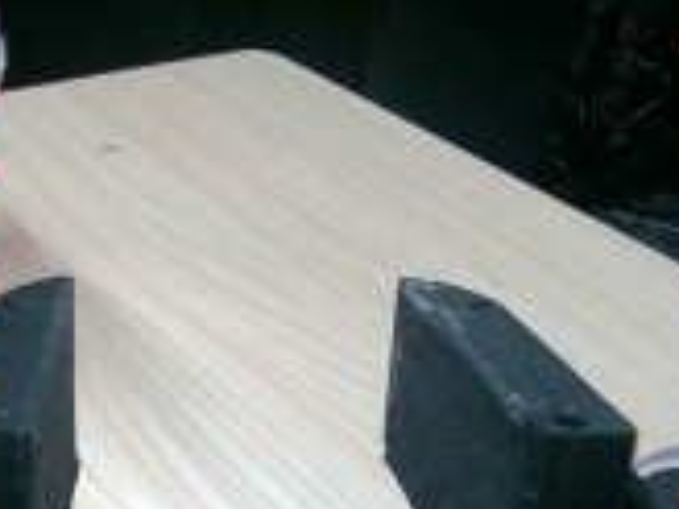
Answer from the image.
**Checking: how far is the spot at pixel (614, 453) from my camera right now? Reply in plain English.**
Around 7.6 cm.

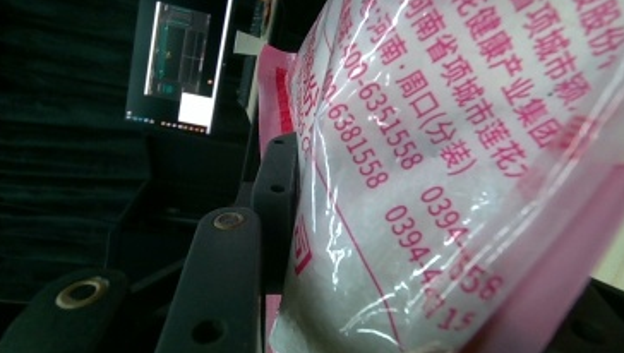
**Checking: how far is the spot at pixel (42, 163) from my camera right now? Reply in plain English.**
Around 208.5 cm.

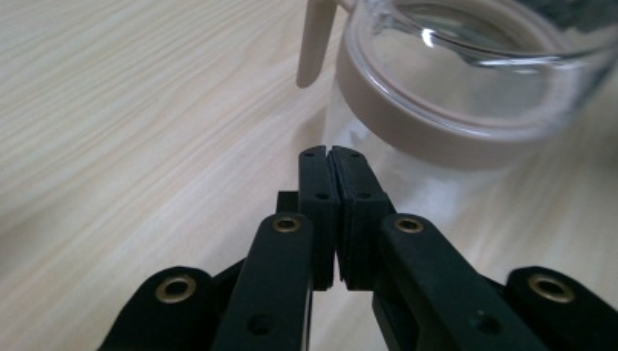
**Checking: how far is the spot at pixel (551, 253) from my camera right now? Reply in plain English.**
Around 17.5 cm.

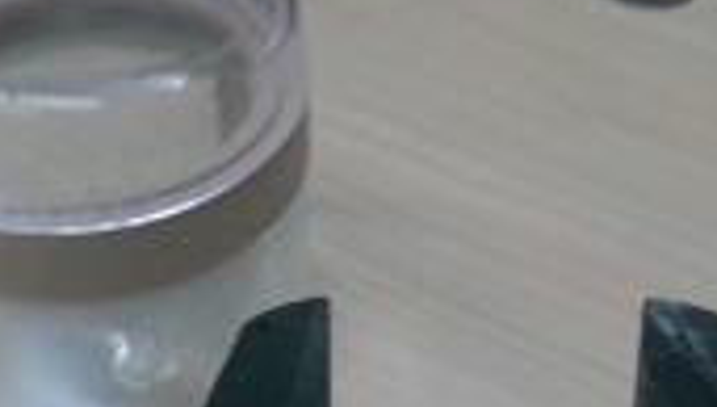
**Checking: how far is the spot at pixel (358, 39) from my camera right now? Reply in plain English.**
Around 35.3 cm.

